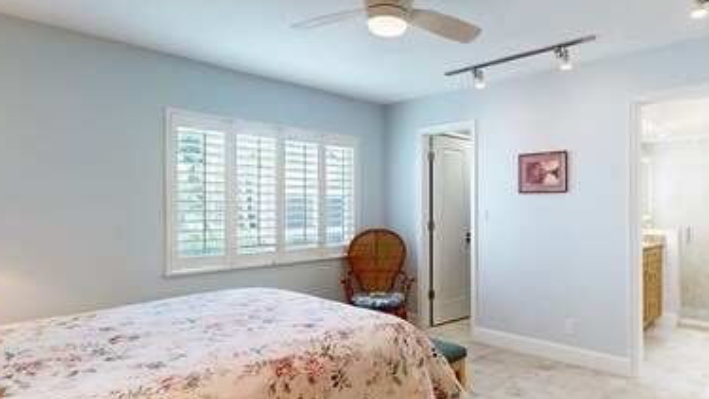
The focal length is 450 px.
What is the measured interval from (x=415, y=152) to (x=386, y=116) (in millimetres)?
606

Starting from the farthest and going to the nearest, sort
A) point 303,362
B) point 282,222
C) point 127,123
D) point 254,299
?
point 282,222, point 127,123, point 254,299, point 303,362

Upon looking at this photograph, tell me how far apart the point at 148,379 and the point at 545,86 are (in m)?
3.43

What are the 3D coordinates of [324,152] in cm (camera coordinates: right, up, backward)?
(-25, 46, -457)

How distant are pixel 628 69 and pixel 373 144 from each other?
104 inches

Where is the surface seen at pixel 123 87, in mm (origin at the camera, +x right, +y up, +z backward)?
(-1556, 779, -3503)

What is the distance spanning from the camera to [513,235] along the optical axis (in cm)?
392

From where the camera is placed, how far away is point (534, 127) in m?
3.74

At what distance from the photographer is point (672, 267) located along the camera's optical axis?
441cm

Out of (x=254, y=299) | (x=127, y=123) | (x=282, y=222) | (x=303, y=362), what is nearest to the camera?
(x=303, y=362)

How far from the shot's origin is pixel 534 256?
3.75 metres

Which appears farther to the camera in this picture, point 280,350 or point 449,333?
point 449,333

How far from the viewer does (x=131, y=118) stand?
3.53m

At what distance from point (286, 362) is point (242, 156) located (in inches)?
99.7

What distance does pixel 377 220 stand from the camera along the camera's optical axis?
5042 millimetres

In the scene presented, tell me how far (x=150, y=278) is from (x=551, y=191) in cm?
316

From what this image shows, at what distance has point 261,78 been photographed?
4.19m

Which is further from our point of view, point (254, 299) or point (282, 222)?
point (282, 222)

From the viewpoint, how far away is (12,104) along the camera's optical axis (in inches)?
123

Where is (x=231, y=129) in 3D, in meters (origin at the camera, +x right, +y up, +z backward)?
(-0.96, 0.58, -4.00)

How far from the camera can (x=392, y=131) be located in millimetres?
5043

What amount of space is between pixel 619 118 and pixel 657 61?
0.46m

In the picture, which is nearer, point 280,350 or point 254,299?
point 280,350
